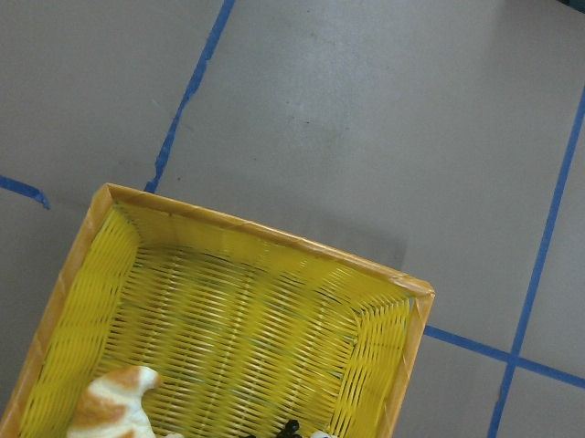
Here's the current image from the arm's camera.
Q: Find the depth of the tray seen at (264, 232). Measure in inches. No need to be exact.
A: Approx. 13 inches.
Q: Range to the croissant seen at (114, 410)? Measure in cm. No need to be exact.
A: Approx. 33 centimeters.
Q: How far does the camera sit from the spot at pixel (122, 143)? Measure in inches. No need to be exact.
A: Approx. 15 inches.
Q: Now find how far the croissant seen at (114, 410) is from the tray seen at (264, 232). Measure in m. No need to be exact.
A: Approx. 0.18 meters.
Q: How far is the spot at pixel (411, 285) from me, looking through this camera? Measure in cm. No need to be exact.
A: Approx. 35 centimeters.
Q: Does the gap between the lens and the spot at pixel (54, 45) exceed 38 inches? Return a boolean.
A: False
